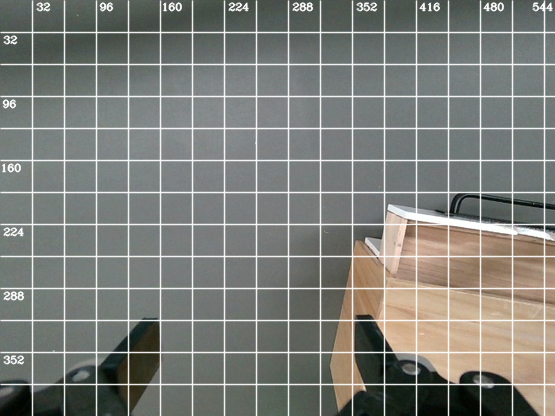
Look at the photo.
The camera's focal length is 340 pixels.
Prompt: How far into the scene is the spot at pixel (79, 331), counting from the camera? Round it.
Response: 66 centimeters or so.

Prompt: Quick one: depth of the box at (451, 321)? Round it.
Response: It's about 41 centimeters away.

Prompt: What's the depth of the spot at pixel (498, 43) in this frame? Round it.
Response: It's roughly 55 centimeters from the lens.

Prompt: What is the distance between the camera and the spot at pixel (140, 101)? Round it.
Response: It's about 58 centimeters away.

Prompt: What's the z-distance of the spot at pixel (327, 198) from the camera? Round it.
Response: About 60 centimeters from the camera.

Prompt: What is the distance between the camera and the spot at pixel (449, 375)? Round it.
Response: I'd estimate 42 centimeters.

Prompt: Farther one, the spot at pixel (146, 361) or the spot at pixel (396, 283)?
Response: The spot at pixel (396, 283) is further away.

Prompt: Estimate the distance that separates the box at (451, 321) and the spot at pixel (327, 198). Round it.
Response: My estimate is 28 centimeters.

